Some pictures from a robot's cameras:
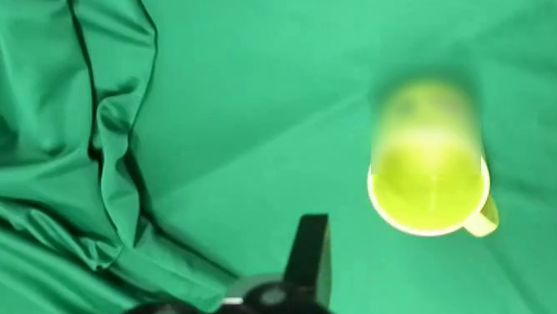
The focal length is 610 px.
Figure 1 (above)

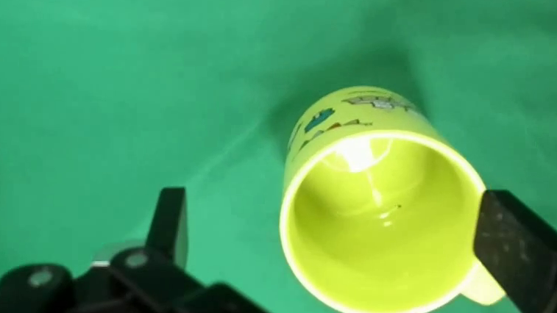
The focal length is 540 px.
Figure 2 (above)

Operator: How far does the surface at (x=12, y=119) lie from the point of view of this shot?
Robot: Roughly 12.5 in.
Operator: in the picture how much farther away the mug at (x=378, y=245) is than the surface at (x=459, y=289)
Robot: Roughly 2.4 in.
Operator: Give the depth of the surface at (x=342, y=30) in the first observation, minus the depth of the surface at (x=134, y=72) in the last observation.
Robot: 6.9 in.
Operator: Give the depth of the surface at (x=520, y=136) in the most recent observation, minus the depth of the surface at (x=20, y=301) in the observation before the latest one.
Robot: -14.8 in.
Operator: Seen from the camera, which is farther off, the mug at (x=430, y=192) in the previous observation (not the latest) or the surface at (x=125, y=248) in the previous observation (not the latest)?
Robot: The surface at (x=125, y=248) in the previous observation (not the latest).
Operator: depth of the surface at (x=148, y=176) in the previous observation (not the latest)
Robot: Roughly 23.0 in.
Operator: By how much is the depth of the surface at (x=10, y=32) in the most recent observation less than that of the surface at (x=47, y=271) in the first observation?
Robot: 12.7 in.
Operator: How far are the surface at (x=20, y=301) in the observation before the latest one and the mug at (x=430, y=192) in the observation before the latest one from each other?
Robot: Roughly 17.8 in.
